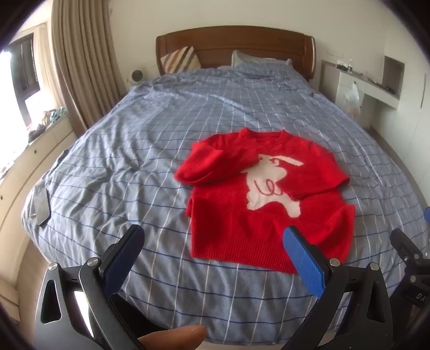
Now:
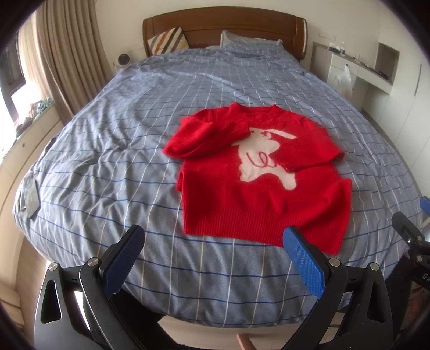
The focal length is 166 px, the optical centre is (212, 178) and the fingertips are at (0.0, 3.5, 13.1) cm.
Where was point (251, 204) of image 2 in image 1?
[256, 232]
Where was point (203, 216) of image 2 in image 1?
[210, 242]
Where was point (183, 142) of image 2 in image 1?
[194, 169]
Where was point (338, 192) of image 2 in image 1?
[341, 219]
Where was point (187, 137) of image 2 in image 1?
[198, 163]
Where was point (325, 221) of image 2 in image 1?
[326, 248]
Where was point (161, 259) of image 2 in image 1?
[168, 279]
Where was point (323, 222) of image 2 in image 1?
[325, 248]
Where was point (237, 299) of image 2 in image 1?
[238, 319]
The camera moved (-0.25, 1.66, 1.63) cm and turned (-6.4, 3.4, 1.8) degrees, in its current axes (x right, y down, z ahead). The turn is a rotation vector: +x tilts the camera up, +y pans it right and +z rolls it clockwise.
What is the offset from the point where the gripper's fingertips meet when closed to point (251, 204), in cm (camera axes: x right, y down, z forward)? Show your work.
Match in image 1: (256, 232)
Lens distortion: small
With the camera's turn undone = (256, 232) rotated by (6.4, -3.4, -1.8) degrees = (246, 210)
Disparity in y = 210 - 204 = 6 px, too small to triangulate
Estimated depth ≈ 26.3 cm
Right of the camera = (x - centre x) · depth / focal length = (251 - 212) · 26.3 / 166 = 6.2 cm
Down from the camera = (y - centre y) · depth / focal length = (204 - 178) · 26.3 / 166 = 4.1 cm
Offset = (right, down, depth) - fingertips = (6.2, 4.1, 26.3) - (0.0, 3.5, 13.1) = (6.2, 0.6, 13.2) cm
Between the fingers? no
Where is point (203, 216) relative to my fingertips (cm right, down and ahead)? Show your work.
Match in image 1: (210, 242)
Lens distortion: small
With the camera's turn undone = (210, 242) rotated by (6.4, -3.4, -1.8) degrees = (202, 222)
Disparity in y = 222 - 216 = 6 px, too small to triangulate
Estimated depth ≈ 26.3 cm
Right of the camera = (x - centre x) · depth / focal length = (203 - 212) · 26.3 / 166 = -1.4 cm
Down from the camera = (y - centre y) · depth / focal length = (216 - 178) · 26.3 / 166 = 6.0 cm
Offset = (right, down, depth) - fingertips = (-1.4, 6.0, 26.3) - (0.0, 3.5, 13.1) = (-1.4, 2.5, 13.2) cm
Between the fingers? no
